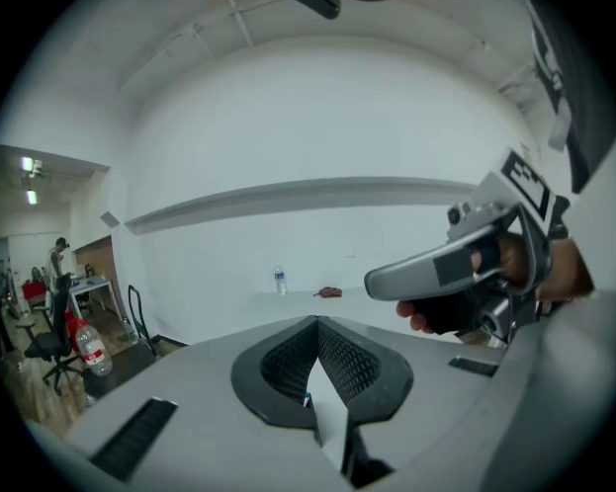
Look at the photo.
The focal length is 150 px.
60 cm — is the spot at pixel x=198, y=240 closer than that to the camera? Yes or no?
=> no
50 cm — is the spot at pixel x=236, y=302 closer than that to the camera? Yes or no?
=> no
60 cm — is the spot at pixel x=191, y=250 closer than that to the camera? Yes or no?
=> no
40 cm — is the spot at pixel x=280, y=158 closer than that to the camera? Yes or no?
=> no
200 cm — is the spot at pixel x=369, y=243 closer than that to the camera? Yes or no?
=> yes
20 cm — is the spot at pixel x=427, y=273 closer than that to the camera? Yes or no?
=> yes
